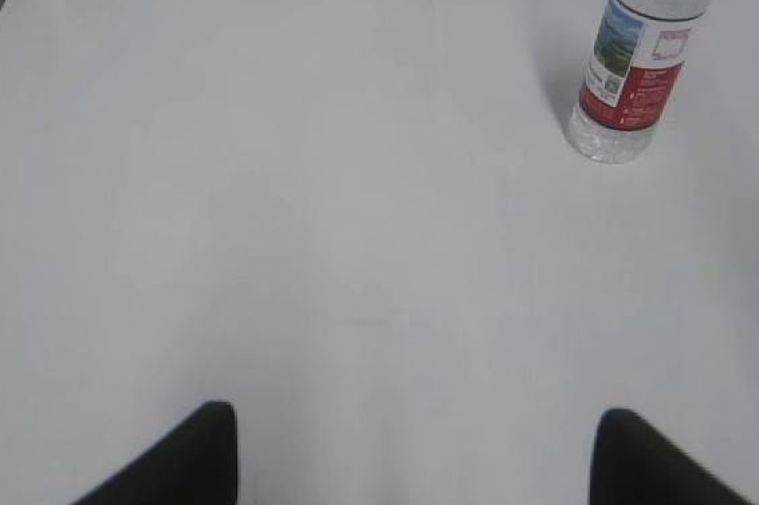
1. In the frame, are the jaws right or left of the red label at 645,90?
left
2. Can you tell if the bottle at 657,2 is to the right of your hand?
yes
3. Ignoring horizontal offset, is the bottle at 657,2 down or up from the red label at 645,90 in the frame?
up
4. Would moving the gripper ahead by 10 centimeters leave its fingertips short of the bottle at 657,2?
yes
